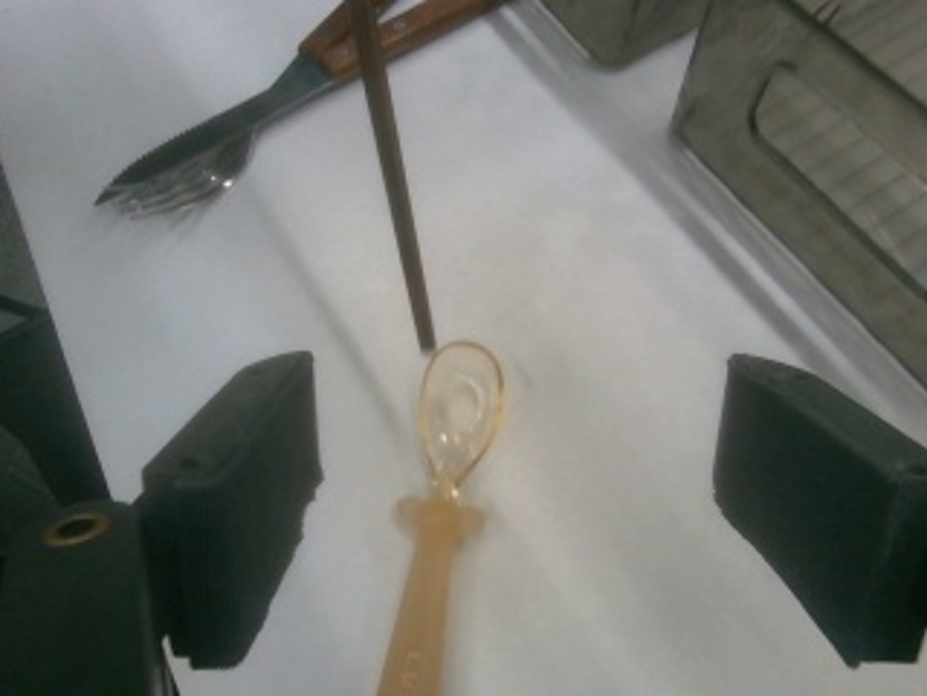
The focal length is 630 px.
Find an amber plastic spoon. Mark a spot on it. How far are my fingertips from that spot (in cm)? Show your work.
Where the fingertips would meet: at (509, 385), depth ≈ 11.2 cm
Amber plastic spoon: at (456, 416), depth ≈ 21.2 cm
Forward = object depth - fingertip depth = 21.2 - 11.2 = 10.0 cm
Right of the fingertips ≈ -1.0 cm
Down from the fingertips ≈ 1.6 cm
Total distance = √(forward² + right² + down²) = √(10.0² + (-1.0)² + 1.6²) = 10.2 cm
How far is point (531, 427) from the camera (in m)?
0.21
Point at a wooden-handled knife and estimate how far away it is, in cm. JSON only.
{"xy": [346, 44], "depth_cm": 26.8}
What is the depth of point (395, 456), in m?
0.21
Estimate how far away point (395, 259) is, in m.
0.24
